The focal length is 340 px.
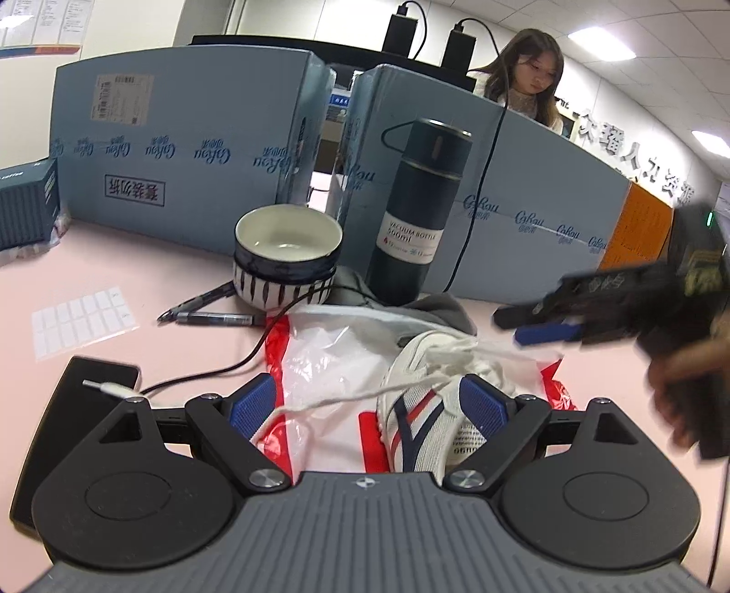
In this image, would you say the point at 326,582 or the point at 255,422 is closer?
the point at 326,582

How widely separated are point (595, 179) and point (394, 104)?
1.133 ft

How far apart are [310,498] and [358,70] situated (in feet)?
1.61

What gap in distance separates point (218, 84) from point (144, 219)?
8.95 inches

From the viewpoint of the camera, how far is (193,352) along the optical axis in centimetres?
27.5

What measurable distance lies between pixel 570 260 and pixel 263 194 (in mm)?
488

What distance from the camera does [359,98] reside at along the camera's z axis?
392 millimetres

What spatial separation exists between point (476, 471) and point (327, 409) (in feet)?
0.65

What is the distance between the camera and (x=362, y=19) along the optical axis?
303.9cm

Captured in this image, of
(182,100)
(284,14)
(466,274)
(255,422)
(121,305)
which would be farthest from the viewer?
(284,14)

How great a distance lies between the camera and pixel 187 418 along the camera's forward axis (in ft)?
0.27

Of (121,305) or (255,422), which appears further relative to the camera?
(121,305)

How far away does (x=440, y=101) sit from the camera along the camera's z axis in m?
0.34

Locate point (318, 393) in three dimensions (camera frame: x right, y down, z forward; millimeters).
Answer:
(-36, 74, 256)

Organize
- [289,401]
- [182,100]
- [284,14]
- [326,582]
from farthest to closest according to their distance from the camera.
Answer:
[284,14] → [182,100] → [289,401] → [326,582]

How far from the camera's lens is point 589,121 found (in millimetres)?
3351

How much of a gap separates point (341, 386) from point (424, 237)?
0.563 ft

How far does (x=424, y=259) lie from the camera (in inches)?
14.15

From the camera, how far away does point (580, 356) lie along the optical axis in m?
0.44

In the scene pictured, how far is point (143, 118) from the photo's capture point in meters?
0.35

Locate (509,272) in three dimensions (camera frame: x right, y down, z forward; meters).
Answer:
(0.221, -0.039, 0.492)

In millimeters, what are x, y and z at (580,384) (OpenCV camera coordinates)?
(283, 115, 377)

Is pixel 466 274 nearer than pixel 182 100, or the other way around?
pixel 182 100
